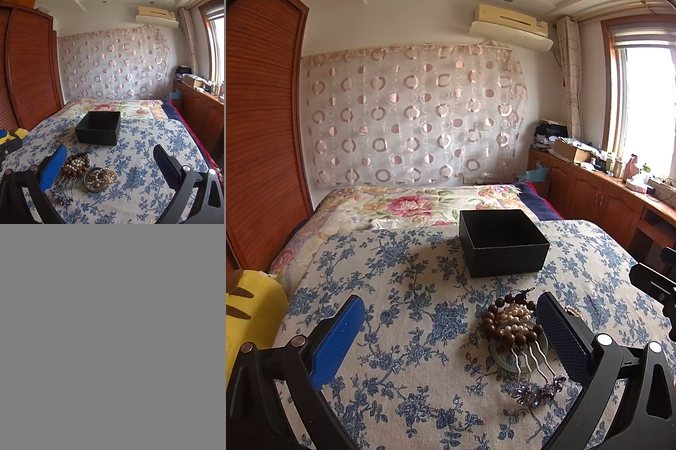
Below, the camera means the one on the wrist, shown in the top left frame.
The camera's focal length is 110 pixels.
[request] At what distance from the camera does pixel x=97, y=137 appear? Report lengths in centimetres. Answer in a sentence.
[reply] From where the picture was taken, pixel x=97, y=137 is about 31 cm away.
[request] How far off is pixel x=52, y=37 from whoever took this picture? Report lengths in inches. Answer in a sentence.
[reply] The z-distance from the camera to pixel x=52, y=37 is 41 in.
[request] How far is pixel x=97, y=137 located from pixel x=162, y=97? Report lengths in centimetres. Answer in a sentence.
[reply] As the crow flies, pixel x=97, y=137 to pixel x=162, y=97 is 217 cm.
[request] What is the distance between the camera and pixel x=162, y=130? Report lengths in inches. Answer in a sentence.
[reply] The depth of pixel x=162, y=130 is 14 in.
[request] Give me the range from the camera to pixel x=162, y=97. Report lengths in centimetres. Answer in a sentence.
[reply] The distance from the camera to pixel x=162, y=97 is 211 cm.
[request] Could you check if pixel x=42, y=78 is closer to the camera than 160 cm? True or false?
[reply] true
